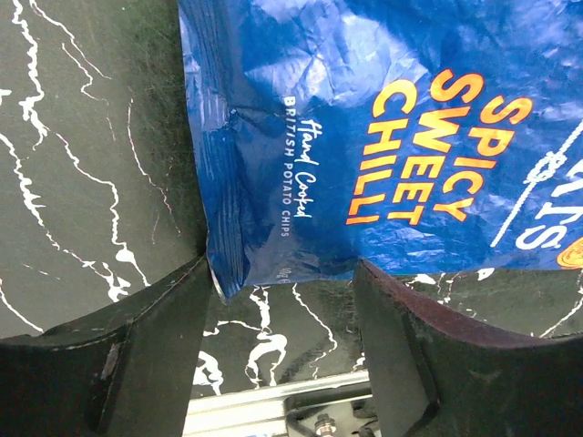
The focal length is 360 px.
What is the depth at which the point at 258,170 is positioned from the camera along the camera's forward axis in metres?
0.106

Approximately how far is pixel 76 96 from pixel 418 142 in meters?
0.100

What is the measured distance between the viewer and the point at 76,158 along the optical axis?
0.114 metres

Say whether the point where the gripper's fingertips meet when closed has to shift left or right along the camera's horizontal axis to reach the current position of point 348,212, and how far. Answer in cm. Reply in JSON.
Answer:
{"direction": "right", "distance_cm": 2.3}

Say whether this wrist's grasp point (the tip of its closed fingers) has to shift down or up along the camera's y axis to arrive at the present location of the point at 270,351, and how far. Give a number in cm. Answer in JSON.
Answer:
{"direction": "down", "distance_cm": 5.3}

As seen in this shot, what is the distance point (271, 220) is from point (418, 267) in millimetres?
69

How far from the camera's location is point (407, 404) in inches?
3.27

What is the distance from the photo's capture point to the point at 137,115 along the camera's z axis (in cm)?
10.9

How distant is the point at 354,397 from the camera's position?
0.778 feet

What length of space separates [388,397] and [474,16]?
0.099 meters

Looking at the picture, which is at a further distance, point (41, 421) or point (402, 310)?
point (402, 310)

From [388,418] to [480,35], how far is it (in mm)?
101

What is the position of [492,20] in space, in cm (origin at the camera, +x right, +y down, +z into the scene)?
(4.8, -4.6, 8.1)

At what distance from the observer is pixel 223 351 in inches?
7.46

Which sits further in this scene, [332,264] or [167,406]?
[332,264]

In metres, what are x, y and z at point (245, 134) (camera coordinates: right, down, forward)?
(-0.011, -0.024, 0.098)

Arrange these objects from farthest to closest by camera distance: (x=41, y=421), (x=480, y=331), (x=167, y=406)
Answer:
(x=167, y=406) > (x=480, y=331) > (x=41, y=421)

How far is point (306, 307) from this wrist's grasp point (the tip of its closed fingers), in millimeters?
38

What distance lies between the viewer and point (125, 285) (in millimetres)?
151

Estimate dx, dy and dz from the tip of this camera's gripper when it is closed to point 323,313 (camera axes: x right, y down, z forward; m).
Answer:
(0.022, 0.028, 0.032)

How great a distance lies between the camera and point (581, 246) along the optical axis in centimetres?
14.0

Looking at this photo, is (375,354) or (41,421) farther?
(375,354)

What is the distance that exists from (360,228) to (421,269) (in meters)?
0.042

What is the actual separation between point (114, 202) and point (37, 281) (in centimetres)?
5.4

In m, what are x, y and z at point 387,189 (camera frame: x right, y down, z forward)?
(0.033, -0.010, 0.115)

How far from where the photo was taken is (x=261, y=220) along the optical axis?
0.395 feet

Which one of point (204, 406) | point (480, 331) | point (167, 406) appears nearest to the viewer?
point (480, 331)
